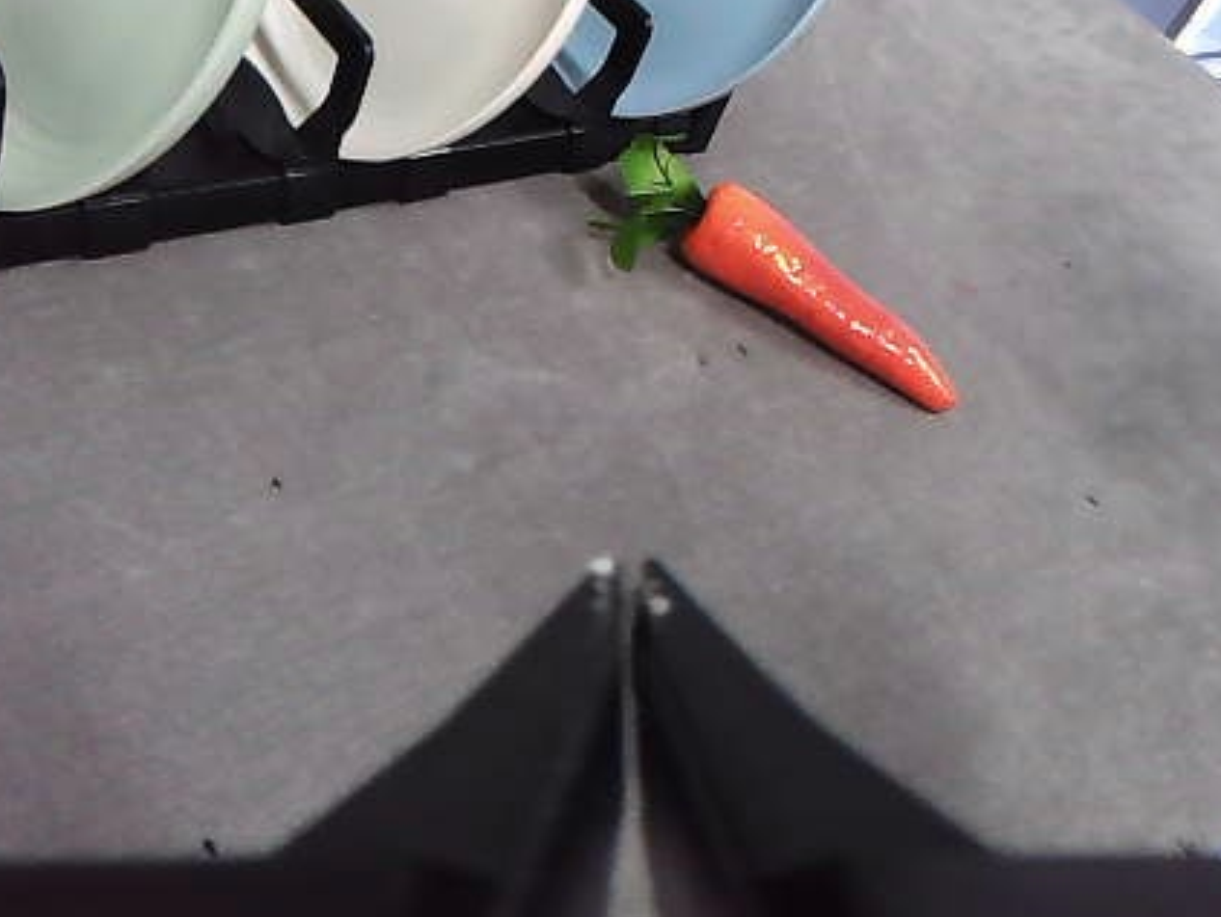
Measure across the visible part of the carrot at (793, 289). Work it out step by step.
True size ≈ 15.9 cm
Edge pixels: (628, 197), (944, 373)
Size in pixels = sqrt((944 - 628)^2 + (373 - 197)^2) = 362 px
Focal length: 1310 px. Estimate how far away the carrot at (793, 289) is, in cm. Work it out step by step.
Distance = focal length * true size / size in pixels = 1310 * 15.9 / 362 = 57.5 cm
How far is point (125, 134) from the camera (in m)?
0.43
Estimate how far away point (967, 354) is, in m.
0.62
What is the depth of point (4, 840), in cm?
32.0
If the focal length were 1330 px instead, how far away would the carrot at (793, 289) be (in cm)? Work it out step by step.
Distance = focal length * true size / size in pixels = 1330 * 15.9 / 362 = 58.4 cm
